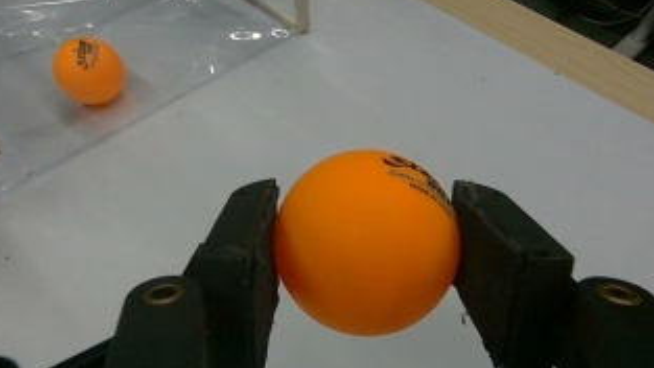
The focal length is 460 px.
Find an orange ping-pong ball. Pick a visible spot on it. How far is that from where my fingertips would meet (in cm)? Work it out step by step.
Where the fingertips would meet: pixel (363, 216), depth ≈ 11.2 cm
Orange ping-pong ball: pixel (366, 239), depth ≈ 7.7 cm
Forward = object depth − fingertip depth = 7.7 − 11.2 = -3.5 cm
Right of the fingertips ≈ -0.2 cm
Down from the fingertips ≈ 0.2 cm
Straight-line distance = √(forward² + right² + down²) = √((-3.5)² + (-0.2)² + 0.2²) = 3.5 cm
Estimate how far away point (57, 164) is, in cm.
26.3
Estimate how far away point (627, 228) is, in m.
0.261
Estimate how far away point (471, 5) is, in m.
0.424
